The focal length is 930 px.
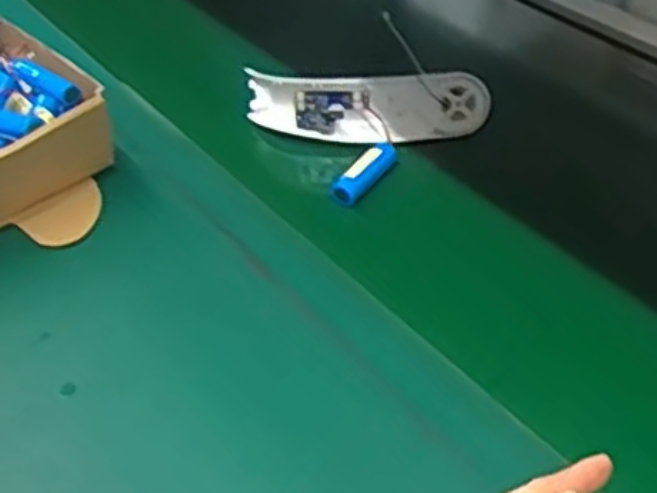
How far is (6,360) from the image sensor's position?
1.915 ft

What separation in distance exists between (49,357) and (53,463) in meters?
0.082

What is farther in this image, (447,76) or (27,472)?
(447,76)

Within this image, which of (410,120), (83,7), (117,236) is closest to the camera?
(117,236)

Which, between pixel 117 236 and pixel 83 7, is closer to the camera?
pixel 117 236

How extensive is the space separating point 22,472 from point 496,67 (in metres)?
2.389

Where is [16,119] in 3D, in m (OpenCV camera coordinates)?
(-0.238, -0.098, 0.713)

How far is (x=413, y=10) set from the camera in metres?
2.419

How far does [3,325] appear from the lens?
615 millimetres

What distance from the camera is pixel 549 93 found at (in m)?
2.830

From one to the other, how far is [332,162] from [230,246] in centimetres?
14.0

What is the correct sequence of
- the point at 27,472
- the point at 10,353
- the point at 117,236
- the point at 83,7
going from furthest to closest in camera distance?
the point at 83,7
the point at 117,236
the point at 10,353
the point at 27,472

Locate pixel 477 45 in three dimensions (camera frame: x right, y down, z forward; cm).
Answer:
(43.3, -58.4, 263.2)

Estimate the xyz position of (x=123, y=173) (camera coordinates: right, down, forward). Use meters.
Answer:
(-0.160, -0.058, 0.730)

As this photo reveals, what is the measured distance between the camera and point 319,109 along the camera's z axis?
73.5cm

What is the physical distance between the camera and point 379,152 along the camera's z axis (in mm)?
699

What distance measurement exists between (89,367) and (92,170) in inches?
8.06

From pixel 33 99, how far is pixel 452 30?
1.953m

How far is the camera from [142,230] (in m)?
0.662

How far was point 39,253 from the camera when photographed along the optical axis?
26.56 inches

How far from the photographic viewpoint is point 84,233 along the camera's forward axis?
2.222 ft

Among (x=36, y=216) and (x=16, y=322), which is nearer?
(x=16, y=322)

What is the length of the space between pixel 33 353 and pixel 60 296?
5.3cm
